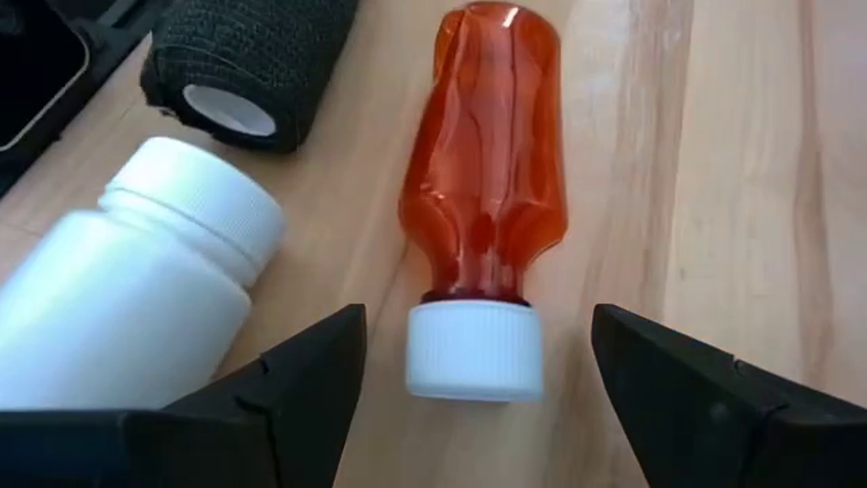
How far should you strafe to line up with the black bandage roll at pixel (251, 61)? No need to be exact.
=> 2 in to the left.
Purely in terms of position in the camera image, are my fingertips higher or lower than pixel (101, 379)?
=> Higher.
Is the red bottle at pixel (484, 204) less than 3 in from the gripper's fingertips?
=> Yes.
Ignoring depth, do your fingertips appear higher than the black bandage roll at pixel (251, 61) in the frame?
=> No.
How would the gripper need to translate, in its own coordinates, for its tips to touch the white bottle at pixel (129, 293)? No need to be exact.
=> 3 in to the left, then 1 in up, then 1 in back.
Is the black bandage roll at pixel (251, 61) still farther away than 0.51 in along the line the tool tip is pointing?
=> Yes.
